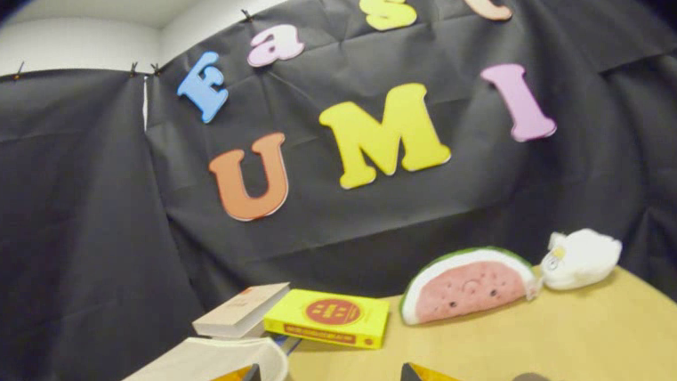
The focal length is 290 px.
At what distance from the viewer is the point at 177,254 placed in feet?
3.524

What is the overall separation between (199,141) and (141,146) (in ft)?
1.078

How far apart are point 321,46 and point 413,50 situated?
1.111ft

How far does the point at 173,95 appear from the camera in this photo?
1.201 metres

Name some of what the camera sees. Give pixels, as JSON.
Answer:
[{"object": "smooth wooden table", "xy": [616, 351]}]

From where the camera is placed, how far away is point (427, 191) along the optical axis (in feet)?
2.809

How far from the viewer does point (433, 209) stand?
0.847 metres

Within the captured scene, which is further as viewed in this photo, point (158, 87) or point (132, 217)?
point (158, 87)

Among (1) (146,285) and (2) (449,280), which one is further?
(1) (146,285)

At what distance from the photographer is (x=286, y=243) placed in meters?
0.987

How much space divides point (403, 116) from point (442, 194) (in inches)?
12.22

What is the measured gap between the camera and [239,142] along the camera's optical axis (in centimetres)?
107.8

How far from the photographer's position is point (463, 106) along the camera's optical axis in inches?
32.41

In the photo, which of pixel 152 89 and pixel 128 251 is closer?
pixel 128 251

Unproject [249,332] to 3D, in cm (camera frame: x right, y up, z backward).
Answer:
(-20.3, -35.4, -54.3)

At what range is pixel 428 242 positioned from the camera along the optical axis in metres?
0.846

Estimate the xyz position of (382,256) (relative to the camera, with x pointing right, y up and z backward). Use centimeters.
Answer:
(14.0, -23.9, -88.5)

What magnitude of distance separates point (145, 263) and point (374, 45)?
1.283m
